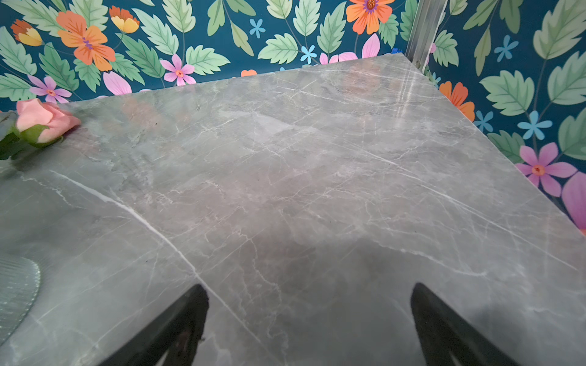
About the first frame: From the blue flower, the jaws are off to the left as seen in the photo.
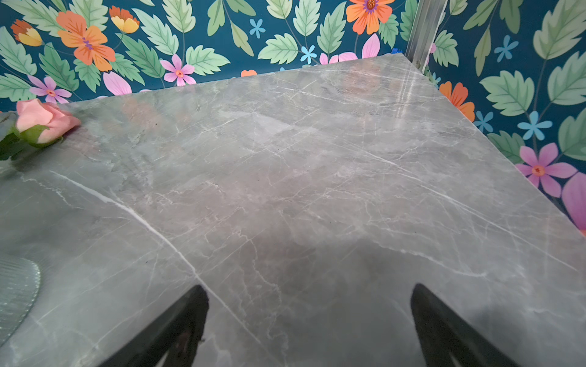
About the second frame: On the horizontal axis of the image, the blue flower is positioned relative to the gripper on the right.
